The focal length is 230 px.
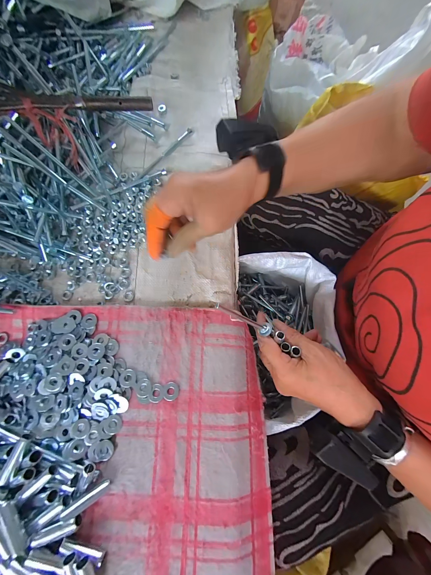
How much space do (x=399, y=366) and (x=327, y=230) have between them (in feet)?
0.792

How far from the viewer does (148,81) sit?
15.62 inches

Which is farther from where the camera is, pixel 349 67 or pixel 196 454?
pixel 349 67

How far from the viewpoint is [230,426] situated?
9.96 inches

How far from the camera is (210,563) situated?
0.217m

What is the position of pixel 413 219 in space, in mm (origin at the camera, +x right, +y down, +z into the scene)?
(197, -67, 222)

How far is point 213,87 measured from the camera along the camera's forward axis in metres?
0.401

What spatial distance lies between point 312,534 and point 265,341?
219 mm

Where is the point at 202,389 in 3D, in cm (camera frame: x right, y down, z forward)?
(-1.5, 11.8, 26.4)

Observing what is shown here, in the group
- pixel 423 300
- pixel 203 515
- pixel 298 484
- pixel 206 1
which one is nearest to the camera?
pixel 423 300

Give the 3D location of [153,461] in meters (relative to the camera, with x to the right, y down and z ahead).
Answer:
(-0.065, 0.185, 0.245)

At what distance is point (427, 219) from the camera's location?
0.684 feet

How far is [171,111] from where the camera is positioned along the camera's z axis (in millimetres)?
390

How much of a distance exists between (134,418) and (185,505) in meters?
0.099

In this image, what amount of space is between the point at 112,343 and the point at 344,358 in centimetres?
31.7

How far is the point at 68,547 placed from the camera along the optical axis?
8.58 inches

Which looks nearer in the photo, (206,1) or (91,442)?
(91,442)

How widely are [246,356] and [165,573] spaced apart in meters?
0.214

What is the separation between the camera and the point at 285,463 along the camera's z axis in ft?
0.951

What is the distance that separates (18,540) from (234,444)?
0.210 meters

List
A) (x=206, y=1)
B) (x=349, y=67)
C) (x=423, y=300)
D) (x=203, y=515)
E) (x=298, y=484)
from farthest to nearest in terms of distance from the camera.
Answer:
(x=349, y=67)
(x=206, y=1)
(x=298, y=484)
(x=203, y=515)
(x=423, y=300)

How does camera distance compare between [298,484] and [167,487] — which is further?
[298,484]

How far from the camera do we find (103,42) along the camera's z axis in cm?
41.6
